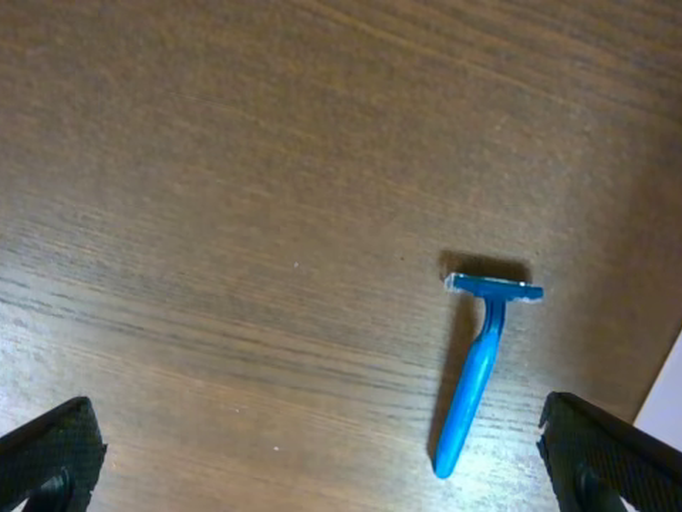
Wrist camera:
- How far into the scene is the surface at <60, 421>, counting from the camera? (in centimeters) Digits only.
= 8
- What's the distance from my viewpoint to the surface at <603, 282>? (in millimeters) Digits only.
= 220
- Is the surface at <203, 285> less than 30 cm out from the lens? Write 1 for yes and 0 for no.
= 1
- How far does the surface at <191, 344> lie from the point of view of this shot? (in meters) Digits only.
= 0.23
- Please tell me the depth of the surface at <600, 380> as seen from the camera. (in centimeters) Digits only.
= 24
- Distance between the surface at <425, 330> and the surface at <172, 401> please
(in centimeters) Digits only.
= 14
